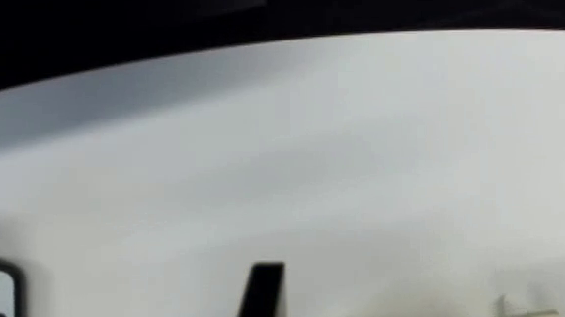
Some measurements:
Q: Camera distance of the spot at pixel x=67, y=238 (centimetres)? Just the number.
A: 35.0
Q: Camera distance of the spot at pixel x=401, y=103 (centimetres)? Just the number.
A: 35.1
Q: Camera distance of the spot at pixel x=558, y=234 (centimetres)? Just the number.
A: 36.1
